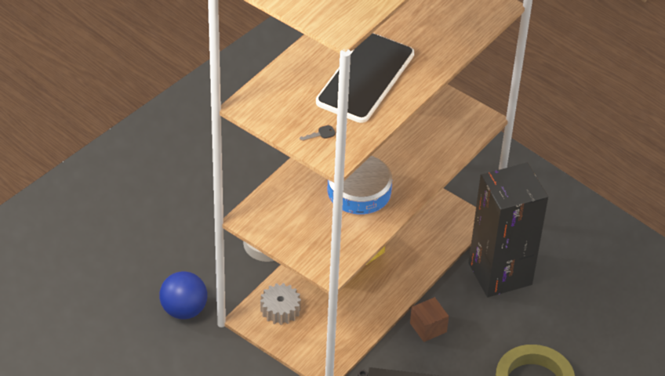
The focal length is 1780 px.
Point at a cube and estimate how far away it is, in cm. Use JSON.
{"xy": [429, 319], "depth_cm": 246.8}
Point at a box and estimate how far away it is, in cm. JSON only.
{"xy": [507, 229], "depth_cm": 244.0}
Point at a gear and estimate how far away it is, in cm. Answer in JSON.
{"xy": [280, 304], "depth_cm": 248.7}
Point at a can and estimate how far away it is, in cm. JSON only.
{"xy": [365, 188], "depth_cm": 233.7}
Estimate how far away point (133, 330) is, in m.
2.486
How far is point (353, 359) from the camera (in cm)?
245.7
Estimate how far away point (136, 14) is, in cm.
426.8
